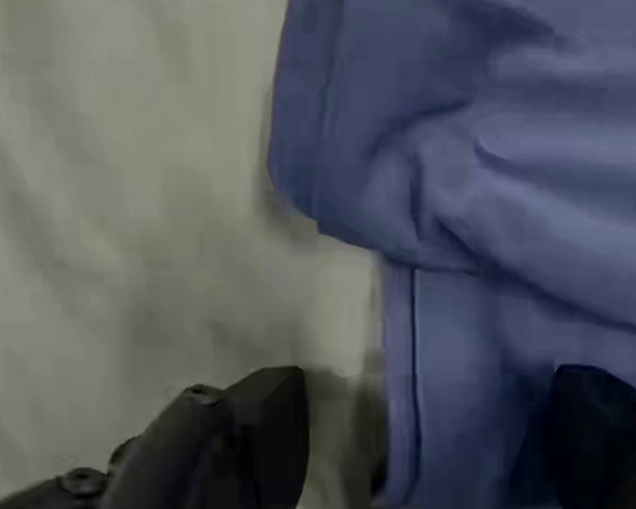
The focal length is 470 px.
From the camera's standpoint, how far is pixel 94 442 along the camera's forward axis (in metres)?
0.109

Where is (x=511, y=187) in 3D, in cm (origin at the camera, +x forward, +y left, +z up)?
(11.1, -4.9, 1.6)

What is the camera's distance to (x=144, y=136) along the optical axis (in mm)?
121

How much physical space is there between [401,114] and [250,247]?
6.0 cm

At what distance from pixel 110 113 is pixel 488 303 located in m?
0.122

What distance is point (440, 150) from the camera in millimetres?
119

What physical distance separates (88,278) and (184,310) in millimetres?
29

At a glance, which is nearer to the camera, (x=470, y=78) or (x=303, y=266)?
(x=303, y=266)

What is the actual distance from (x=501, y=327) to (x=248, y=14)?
0.394 ft

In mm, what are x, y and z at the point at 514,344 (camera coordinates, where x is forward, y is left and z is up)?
(133, -58, -29)

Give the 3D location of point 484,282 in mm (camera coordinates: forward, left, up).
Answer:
(127, -46, -9)

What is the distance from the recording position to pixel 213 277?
0.111 meters

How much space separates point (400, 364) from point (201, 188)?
6.4 cm

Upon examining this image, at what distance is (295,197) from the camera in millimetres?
111

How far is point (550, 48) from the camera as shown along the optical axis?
0.134 meters

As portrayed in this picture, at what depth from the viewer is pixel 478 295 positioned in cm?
12.7

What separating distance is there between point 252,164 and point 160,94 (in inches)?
1.44

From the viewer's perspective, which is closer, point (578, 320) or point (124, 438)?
point (124, 438)

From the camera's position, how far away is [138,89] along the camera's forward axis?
124mm

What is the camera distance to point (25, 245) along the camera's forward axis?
0.121m

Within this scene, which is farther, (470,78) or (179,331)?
(470,78)
